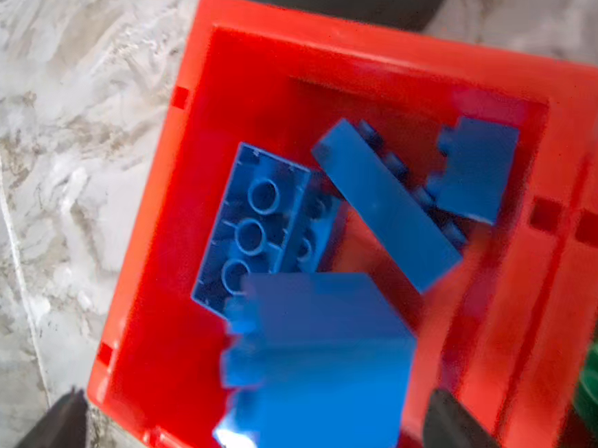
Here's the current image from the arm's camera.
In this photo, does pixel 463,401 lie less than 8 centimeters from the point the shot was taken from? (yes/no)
no
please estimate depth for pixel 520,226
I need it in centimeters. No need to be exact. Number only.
12
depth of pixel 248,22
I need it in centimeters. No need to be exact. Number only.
14
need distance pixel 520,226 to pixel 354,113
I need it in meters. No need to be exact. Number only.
0.10
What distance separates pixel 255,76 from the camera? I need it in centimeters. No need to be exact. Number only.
18
